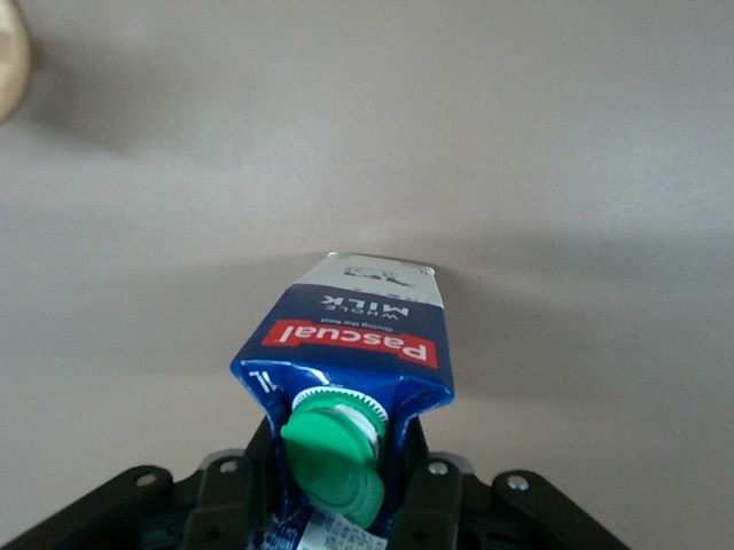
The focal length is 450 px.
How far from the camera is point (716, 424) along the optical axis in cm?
34.4

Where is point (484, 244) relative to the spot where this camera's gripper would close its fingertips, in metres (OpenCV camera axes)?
(0.096, -0.089, 0.170)

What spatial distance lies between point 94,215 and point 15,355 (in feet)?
0.47

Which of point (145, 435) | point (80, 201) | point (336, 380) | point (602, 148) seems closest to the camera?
point (336, 380)

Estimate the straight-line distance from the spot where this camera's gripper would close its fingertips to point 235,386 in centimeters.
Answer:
22.8

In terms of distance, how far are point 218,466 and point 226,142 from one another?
27.6 cm

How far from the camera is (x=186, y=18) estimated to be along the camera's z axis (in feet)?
1.06

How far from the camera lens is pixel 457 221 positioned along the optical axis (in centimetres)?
33.3

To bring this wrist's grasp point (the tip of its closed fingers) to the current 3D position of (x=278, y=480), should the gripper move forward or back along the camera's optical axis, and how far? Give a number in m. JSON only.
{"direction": "back", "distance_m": 0.029}

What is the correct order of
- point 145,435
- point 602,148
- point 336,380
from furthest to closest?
1. point 145,435
2. point 602,148
3. point 336,380

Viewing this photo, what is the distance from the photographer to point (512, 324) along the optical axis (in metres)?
0.34

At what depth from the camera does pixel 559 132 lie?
0.32 metres

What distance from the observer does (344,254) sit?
0.32 m

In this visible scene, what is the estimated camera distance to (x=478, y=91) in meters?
0.32

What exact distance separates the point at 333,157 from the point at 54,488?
382 millimetres

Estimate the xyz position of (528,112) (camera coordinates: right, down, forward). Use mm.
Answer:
(113, -120, 317)

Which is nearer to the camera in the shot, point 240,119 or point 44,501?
point 240,119

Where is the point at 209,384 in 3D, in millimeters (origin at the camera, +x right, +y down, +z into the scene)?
(-134, 87, 368)

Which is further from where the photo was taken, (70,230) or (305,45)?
(70,230)

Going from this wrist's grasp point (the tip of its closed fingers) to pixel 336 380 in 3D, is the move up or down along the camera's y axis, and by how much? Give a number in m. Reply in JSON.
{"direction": "up", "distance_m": 0.035}

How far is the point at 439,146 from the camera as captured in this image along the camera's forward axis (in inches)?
12.80

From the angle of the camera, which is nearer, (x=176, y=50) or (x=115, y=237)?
(x=176, y=50)

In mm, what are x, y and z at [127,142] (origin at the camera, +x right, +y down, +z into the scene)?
(-187, -106, 340)

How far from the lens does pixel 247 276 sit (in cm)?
35.0

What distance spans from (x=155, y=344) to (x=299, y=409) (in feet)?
0.95

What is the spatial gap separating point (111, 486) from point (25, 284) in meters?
0.34

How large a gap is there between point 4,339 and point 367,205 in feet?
1.08
